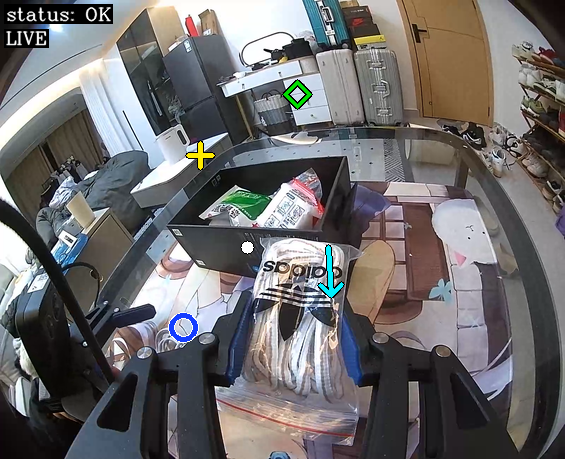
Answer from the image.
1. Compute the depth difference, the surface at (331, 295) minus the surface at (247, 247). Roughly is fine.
approx. -8 centimetres
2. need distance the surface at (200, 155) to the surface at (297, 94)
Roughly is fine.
approx. 112 centimetres
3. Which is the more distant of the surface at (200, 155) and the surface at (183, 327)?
the surface at (200, 155)
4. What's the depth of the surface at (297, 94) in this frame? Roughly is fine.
approx. 158 centimetres
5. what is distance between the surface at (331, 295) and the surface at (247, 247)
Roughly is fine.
approx. 10 centimetres
